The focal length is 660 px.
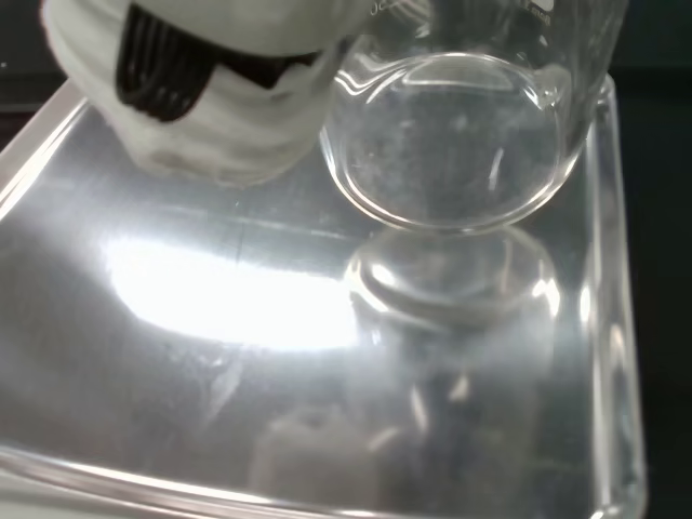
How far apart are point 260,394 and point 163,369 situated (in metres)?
0.038

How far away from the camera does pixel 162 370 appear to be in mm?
237

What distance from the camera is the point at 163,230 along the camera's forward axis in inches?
11.25

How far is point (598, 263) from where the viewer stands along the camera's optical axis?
0.257 m

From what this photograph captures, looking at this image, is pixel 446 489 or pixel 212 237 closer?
pixel 446 489

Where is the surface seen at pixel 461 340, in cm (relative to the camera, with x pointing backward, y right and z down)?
(-23.7, 4.0, 2.9)

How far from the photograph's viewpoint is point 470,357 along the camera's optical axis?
0.760 ft

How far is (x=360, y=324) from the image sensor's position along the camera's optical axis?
24.4cm

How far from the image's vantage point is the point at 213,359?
23.8 cm

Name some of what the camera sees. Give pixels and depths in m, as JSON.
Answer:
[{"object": "pan", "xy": [163, 357], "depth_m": 0.240}]

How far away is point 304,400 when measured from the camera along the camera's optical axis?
0.735 feet

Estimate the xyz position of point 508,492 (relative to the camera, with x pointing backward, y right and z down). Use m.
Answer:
(-0.199, 0.048, 0.069)

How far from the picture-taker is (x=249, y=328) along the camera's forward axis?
9.69 inches

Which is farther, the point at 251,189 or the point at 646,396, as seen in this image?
the point at 251,189

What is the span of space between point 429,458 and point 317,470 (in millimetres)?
35

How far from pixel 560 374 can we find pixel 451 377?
37 millimetres

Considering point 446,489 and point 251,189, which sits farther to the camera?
point 251,189

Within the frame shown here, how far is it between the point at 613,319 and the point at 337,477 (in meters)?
0.114
